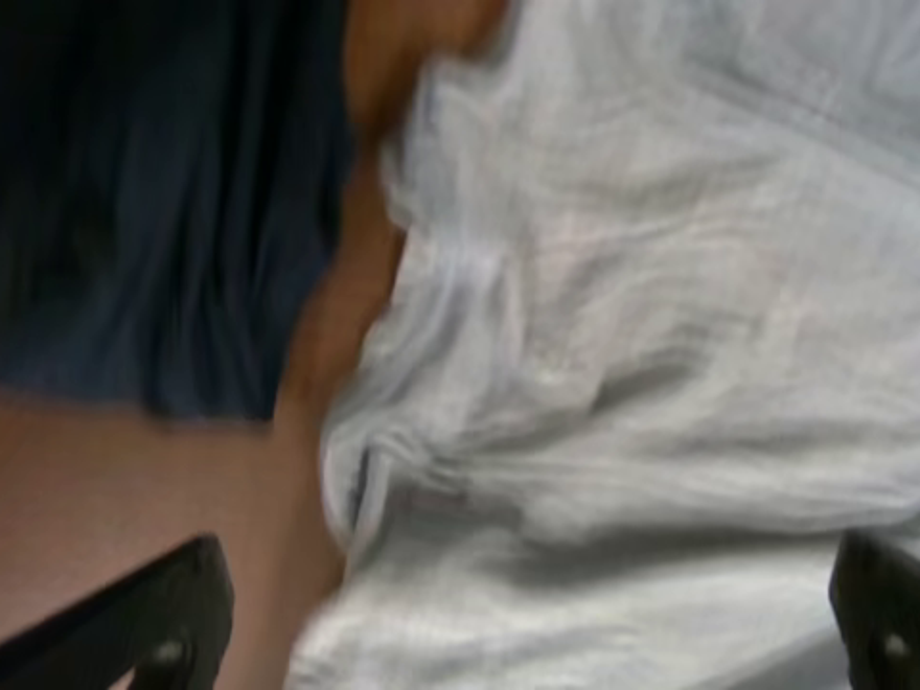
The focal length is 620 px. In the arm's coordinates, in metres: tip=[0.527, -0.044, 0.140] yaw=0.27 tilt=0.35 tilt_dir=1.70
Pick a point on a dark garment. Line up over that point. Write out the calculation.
Dark garment: at (137, 150)
Going straight down, the gripper lands at: (514, 395)
Offset right in the picture ≈ -0.109 m
Offset up in the picture ≈ 0.080 m
Picture right, in the arm's axes = (cos(yaw), sin(yaw)) = (cos(0.27), sin(0.27)) = (0.964, 0.267)
Picture up, in the arm's axes = (-sin(yaw), cos(yaw)) = (-0.267, 0.964)
Move = offset right × picture right + offset up × picture up = -0.109 × (0.964, 0.267) + 0.080 × (-0.267, 0.964) = (-0.126, 0.048) m
New position = tip + move = (0.527, -0.044) + (-0.126, 0.048) = (0.401, 0.004) m
Length of the move = √((-0.126)² + 0.048²) = 0.135 m
Lined up to begin with (within 0.02 m)? 0.135 ≥ 0.02, so no
